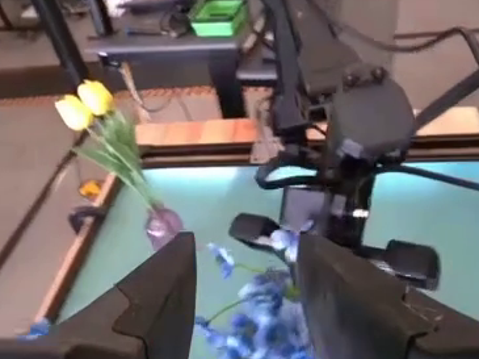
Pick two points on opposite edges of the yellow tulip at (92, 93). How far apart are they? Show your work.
True size: about 4.9 cm
Endpoints: (84, 83), (108, 111)
Size in pixels = sqrt((108 - 84)^2 + (111 - 83)^2) = 37 px
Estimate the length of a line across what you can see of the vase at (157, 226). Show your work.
True size: about 5.7 cm
Endpoints: (148, 236), (174, 212)
Size in pixels = sqrt((174 - 148)^2 + (236 - 212)^2) = 35 px
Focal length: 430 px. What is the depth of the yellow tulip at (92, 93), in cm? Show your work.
Distance from the camera = focal length * true size / size in pixels = 430 * 4.9 / 37 = 56.9 cm
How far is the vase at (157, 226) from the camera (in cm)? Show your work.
Distance from the camera = focal length * true size / size in pixels = 430 * 5.7 / 35 = 70.0 cm
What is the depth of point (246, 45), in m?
1.029
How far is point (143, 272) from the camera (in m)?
0.080
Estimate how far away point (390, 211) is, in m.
0.716
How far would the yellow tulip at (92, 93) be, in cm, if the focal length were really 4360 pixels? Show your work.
Distance from the camera = focal length * true size / size in pixels = 4360 * 4.9 / 37 = 577.4 cm
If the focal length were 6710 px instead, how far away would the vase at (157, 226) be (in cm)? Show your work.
Distance from the camera = focal length * true size / size in pixels = 6710 * 5.7 / 35 = 1092.8 cm
